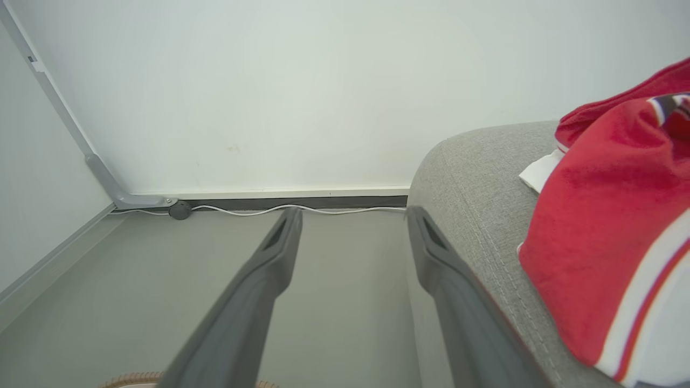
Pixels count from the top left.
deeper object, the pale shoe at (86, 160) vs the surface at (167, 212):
no pale shoe visible
the surface at (416, 99) camera distance (millimeters):
588
camera-to-surface at (86, 236) distance (millimeters):
717
